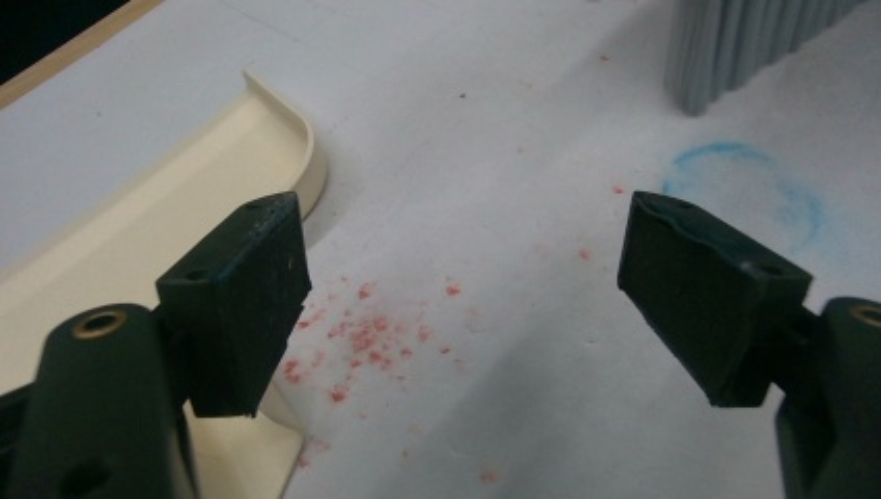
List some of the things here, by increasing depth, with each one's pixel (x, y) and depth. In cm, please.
- gray ribbed plastic object: [715, 46]; 15.9 cm
- beige plastic dustpan: [260, 146]; 21.7 cm

